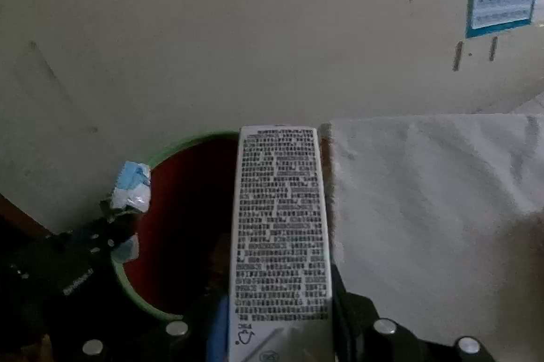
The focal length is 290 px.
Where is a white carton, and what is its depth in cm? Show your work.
Pixel: (281, 281)
Edges: (231, 251), (328, 251)
Apparent size = 328 - 231 = 97 px
Real size ≈ 3.6 cm
Depth = focal length × real size / apparent size = 290 × 3.6 / 97 = 10.8 cm
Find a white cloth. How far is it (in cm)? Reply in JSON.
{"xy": [437, 201], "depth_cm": 26.6}
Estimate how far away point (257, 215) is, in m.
0.111
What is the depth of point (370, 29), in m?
0.425
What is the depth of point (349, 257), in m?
0.258
